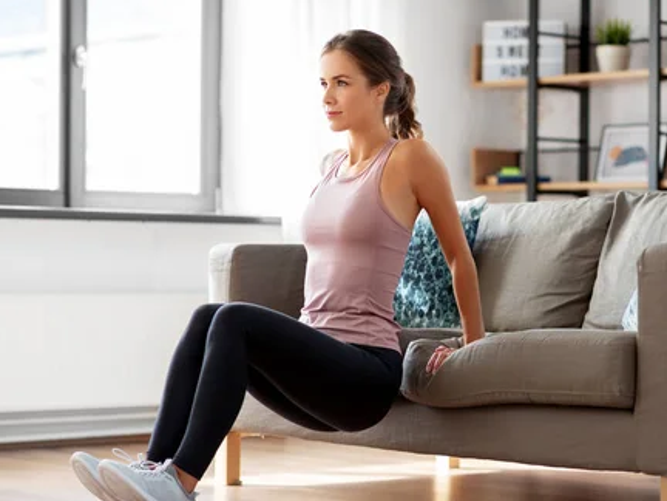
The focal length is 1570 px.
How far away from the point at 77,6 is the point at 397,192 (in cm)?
251

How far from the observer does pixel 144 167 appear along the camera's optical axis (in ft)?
18.6

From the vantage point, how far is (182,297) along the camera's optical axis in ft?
17.3

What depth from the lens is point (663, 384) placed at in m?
2.98

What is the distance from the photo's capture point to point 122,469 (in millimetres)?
2918

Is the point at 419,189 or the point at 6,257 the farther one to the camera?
the point at 6,257

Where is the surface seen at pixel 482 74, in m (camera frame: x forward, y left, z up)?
(6.08, -0.58, 0.68)

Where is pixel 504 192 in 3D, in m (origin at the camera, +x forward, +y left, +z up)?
(6.26, -0.68, 0.23)

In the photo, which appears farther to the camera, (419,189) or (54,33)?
(54,33)

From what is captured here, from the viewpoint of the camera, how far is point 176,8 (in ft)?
18.9

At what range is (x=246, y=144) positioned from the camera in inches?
223

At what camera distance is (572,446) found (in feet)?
10.2

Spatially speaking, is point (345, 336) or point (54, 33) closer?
point (345, 336)

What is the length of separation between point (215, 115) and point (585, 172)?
1436mm

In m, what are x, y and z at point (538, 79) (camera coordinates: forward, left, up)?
(5.94, -0.78, 0.65)

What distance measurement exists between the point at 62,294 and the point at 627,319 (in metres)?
2.13

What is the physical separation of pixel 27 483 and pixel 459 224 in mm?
1452

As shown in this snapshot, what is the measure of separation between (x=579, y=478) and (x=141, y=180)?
2.20 metres

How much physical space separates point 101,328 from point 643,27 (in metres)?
2.35

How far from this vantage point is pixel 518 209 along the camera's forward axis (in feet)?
13.6

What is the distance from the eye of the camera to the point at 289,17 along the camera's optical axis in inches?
220
